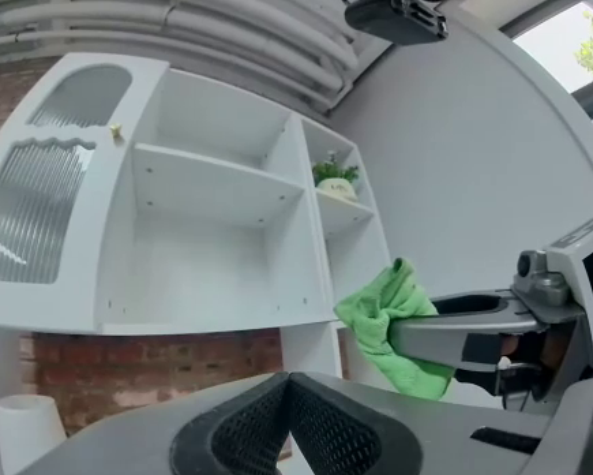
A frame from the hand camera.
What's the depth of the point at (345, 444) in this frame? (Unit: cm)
5.4
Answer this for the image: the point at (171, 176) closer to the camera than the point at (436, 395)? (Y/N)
N
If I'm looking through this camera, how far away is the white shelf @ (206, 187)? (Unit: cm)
45.2
